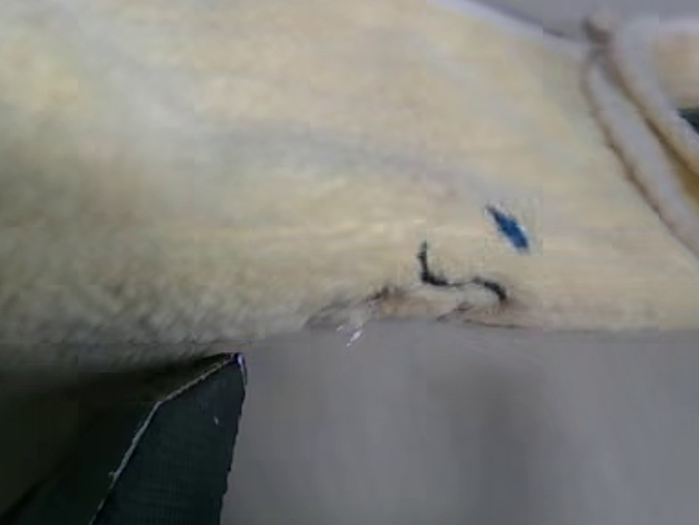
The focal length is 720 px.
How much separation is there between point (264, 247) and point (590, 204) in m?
0.11

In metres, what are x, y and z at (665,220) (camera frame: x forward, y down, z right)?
(0.200, -0.012, 0.091)

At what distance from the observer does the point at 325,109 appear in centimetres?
13.3

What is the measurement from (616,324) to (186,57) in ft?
0.38

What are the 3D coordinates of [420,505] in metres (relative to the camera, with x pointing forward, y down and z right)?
(0.117, 0.041, 0.012)

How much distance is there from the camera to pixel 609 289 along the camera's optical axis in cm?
16.8

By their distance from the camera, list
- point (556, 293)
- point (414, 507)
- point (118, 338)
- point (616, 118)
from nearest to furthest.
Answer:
point (118, 338)
point (414, 507)
point (556, 293)
point (616, 118)

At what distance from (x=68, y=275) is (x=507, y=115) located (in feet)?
0.45

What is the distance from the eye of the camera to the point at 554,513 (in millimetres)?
131

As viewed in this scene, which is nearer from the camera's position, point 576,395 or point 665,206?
point 576,395

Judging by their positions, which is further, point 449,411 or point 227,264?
point 449,411

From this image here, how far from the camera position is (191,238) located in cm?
8.9

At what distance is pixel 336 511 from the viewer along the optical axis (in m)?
0.11

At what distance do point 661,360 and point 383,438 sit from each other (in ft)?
0.30

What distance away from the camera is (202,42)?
0.12 metres

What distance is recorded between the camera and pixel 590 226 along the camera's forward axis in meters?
0.18

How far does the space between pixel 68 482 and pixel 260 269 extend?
4.1 centimetres

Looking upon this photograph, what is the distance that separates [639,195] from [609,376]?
0.07 metres

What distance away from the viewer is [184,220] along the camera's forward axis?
0.288ft

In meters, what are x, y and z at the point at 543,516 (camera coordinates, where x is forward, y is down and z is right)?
(0.129, 0.048, 0.037)

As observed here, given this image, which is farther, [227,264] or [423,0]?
[423,0]

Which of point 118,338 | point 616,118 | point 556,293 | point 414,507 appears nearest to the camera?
point 118,338

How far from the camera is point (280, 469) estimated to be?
10.6cm
